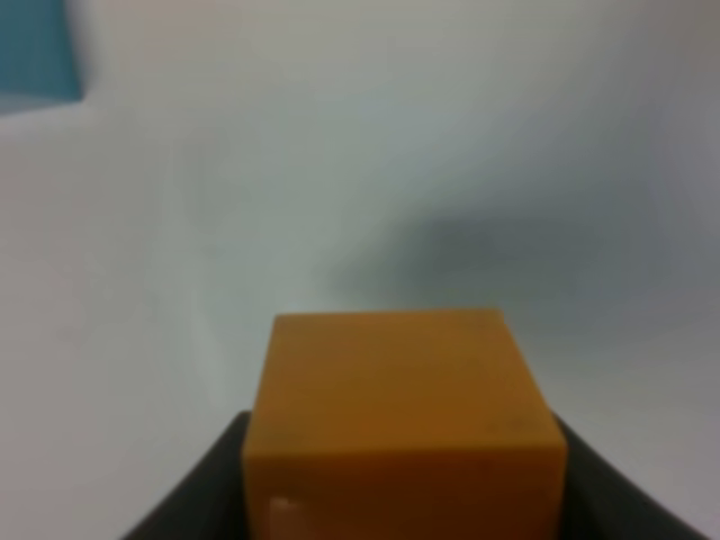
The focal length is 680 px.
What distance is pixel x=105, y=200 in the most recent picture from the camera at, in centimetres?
From the lens, pixel x=105, y=200 in the most recent picture is about 22.2 cm away.
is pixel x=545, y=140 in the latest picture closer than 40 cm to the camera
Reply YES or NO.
YES.
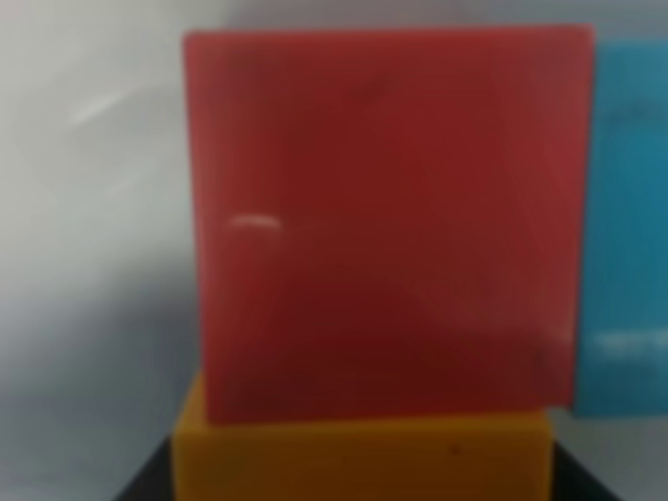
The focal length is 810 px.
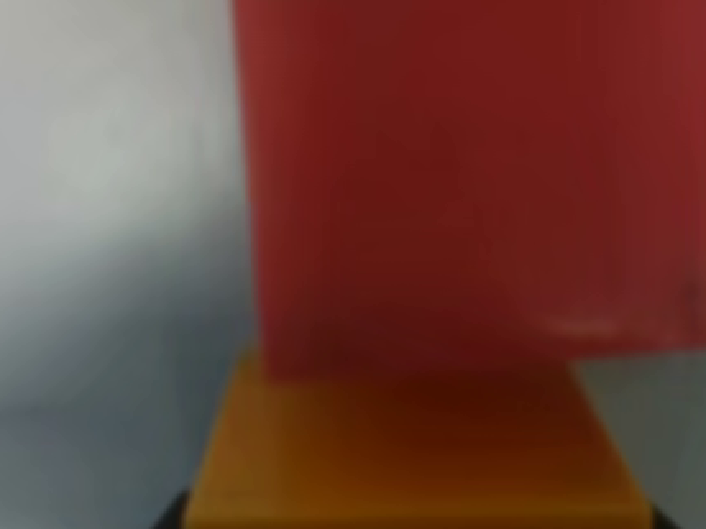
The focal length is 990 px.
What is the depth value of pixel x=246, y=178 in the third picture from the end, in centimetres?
By my estimate, pixel x=246, y=178 in the third picture from the end is 21.2 cm from the camera.
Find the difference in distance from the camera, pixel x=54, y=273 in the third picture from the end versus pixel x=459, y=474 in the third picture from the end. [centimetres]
Depth-wise, pixel x=54, y=273 in the third picture from the end exceeds pixel x=459, y=474 in the third picture from the end by 14.0 cm.
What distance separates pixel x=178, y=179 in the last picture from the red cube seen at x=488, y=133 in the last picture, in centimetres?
A string stretched from pixel x=178, y=179 in the last picture to the red cube seen at x=488, y=133 in the last picture would measure 4.8 cm.
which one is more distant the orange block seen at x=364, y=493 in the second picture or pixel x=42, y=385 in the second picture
Of the orange block seen at x=364, y=493 in the second picture and pixel x=42, y=385 in the second picture, the more remote from the camera is pixel x=42, y=385 in the second picture.
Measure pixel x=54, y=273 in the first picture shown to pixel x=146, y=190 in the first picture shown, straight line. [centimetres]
Taking depth into account, pixel x=54, y=273 in the first picture shown and pixel x=146, y=190 in the first picture shown are 4.5 cm apart.
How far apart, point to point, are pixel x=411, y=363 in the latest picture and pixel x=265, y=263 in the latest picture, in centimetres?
Between pixel x=411, y=363 in the latest picture and pixel x=265, y=263 in the latest picture, the distance is 1.6 cm.
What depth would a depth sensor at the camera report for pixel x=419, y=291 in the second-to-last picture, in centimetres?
Pixel x=419, y=291 in the second-to-last picture sits 9.0 cm from the camera.
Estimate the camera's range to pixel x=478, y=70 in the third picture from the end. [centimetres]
Along the camera's viewing axis, pixel x=478, y=70 in the third picture from the end is 19.6 cm out.
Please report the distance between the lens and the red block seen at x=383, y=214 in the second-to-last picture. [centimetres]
From where the picture was taken, the red block seen at x=383, y=214 in the second-to-last picture is about 8.8 cm away.
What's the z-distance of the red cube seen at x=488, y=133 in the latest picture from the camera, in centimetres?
The camera sees the red cube seen at x=488, y=133 in the latest picture at a depth of 8.3 cm.
